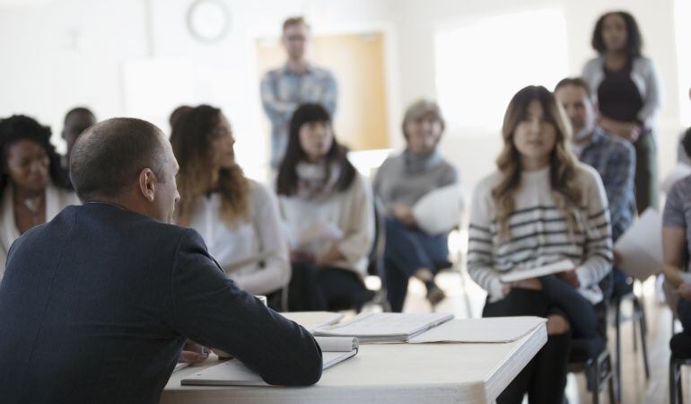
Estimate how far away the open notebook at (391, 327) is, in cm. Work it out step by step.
Opposite edges: (316, 329), (437, 325)
True span ≈ 23.8 cm
Apparent span = √((437 - 316)² + (329 - 325)²) = 121 px
Focal length ≈ 1000 px
Distance = focal length × true span / apparent span = 1000 × 23.8 / 121 = 196.7 cm
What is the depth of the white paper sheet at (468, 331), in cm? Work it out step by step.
Opposite edges: (407, 342), (545, 319)
True span ≈ 26.1 cm
Apparent span = √((545 - 407)² + (342 - 319)²) = 140 px
Distance = focal length × true span / apparent span = 1000 × 26.1 / 140 = 186.4 cm
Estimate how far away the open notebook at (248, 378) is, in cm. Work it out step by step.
Opposite edges: (182, 385), (356, 339)
True span ≈ 29.5 cm
Apparent span = √((356 - 182)² + (385 - 339)²) = 180 px
Distance = focal length × true span / apparent span = 1000 × 29.5 / 180 = 163.9 cm
